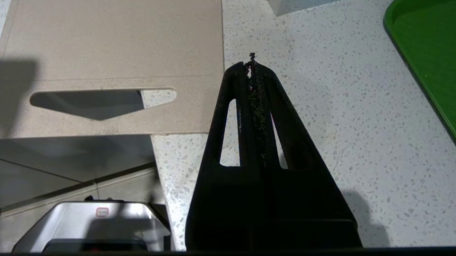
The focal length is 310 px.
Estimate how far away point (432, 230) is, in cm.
25.5
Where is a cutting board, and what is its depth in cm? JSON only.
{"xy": [117, 6], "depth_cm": 36.4}
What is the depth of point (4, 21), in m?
0.365
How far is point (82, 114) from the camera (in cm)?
31.2
